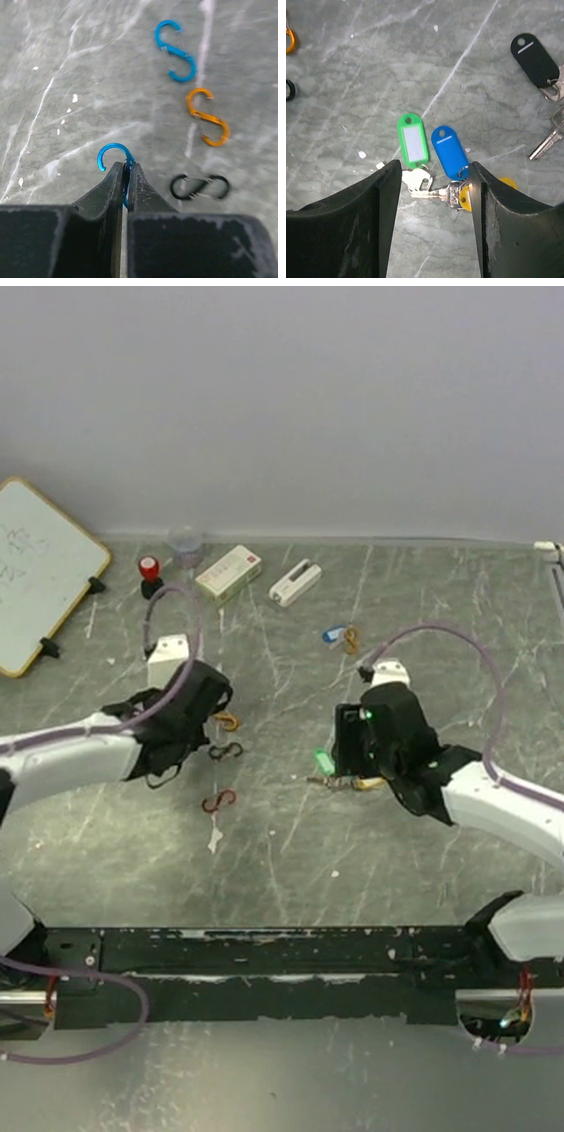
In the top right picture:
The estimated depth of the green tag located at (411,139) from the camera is 20.0 cm.
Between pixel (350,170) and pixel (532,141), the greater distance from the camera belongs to pixel (350,170).
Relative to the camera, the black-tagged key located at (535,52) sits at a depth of 17.2 cm.
